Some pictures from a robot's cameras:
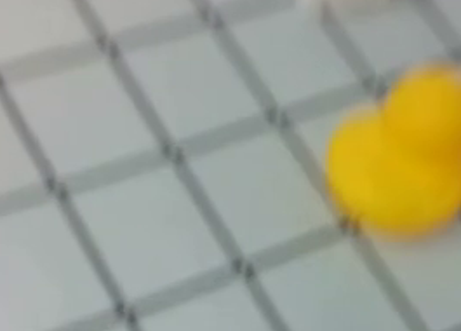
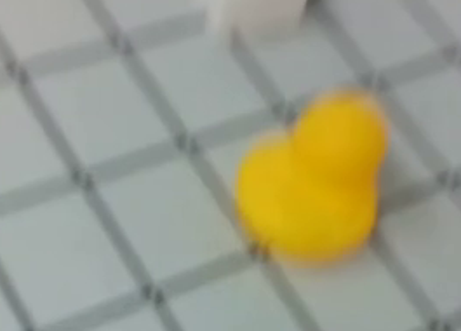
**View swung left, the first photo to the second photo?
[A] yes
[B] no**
[B] no

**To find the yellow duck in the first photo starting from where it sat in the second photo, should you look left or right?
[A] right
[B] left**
[A] right

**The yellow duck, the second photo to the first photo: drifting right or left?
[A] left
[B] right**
[B] right

